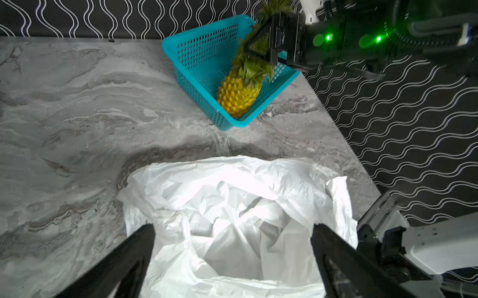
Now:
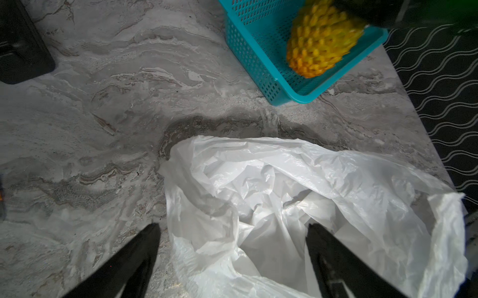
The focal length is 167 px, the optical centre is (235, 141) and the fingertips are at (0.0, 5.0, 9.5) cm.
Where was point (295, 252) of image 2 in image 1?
[253, 254]
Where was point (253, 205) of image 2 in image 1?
[212, 219]
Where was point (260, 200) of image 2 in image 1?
[217, 213]
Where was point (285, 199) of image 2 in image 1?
[240, 208]
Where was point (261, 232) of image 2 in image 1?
[222, 242]
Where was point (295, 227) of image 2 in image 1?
[251, 232]
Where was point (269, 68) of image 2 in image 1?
[211, 102]
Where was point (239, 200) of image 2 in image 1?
[200, 217]
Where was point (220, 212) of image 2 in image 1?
[172, 220]
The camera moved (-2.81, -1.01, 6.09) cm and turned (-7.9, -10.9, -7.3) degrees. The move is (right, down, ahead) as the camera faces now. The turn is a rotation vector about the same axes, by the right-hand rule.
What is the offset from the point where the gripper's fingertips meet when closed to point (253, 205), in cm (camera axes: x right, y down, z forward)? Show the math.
In image 1: (212, 219)
Lens distortion: small
Corrected for the turn = (212, 219) rotated by (7.9, 10.9, 7.3) degrees = (237, 190)
Disparity in x = 237 - 253 = -16 px
Pixels from centre = 237 - 235 = 2 px
Depth = (focal length × move right - pixels from centre × move ahead) / disparity = (167 × (-2.81) - 2 × 6.09) / (-16) = (-469.27 - 12.18) / (-16) = -481.45 / (-16) = 30.1 cm
Right of the camera ≈ 3.3 cm
Down from the camera ≈ 10.9 cm
Offset = (right, down, depth) - fingertips = (3.3, 10.9, 30.1) - (0.0, 5.0, 9.5) = (3.3, 5.9, 20.6) cm
Would the fingertips close on that exact spot? no
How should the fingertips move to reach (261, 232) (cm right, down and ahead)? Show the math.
In image 1: (222, 242)
Lens distortion: small
Corrected for the turn = (222, 242) rotated by (7.9, 10.9, 7.3) degrees = (243, 212)
Disparity in y = 212 - 232 = -20 px
Pixels from centre = 212 - 141 = 71 px
Depth = (focal length × move down - pixels from centre × move ahead) / disparity = (167 × (-1.01) - 71 × 6.09) / (-20) = (-168.67 - 432.39) / (-20) = -601.06 / (-20) = 30.1 cm
Right of the camera ≈ 4.7 cm
Down from the camera ≈ 15.4 cm
Offset = (right, down, depth) - fingertips = (4.7, 15.4, 30.1) - (0.0, 5.0, 9.5) = (4.7, 10.4, 20.6) cm
Would the fingertips close on that exact spot? no
